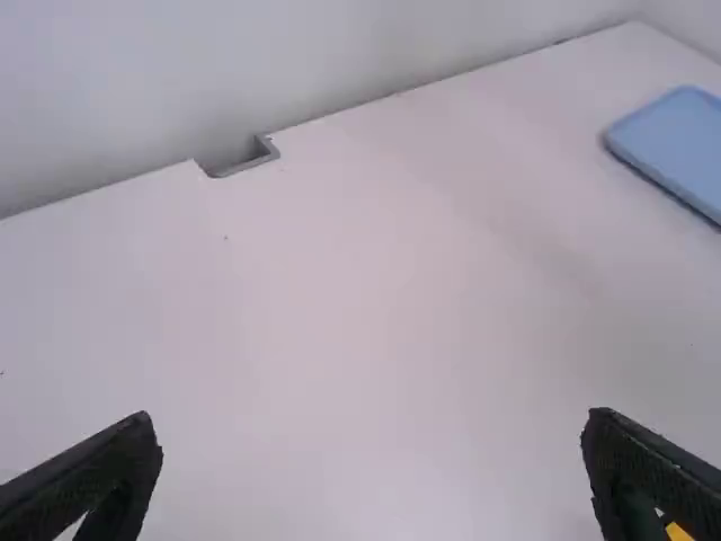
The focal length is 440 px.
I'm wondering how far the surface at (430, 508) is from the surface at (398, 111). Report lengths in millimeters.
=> ~369 mm
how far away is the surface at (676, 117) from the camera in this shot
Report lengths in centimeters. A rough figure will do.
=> ~56 cm
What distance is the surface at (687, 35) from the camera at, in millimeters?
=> ~735 mm
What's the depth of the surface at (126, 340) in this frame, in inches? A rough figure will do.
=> ~10 in
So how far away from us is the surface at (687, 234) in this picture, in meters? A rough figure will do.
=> ~0.42 m
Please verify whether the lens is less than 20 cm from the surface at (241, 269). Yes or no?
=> no
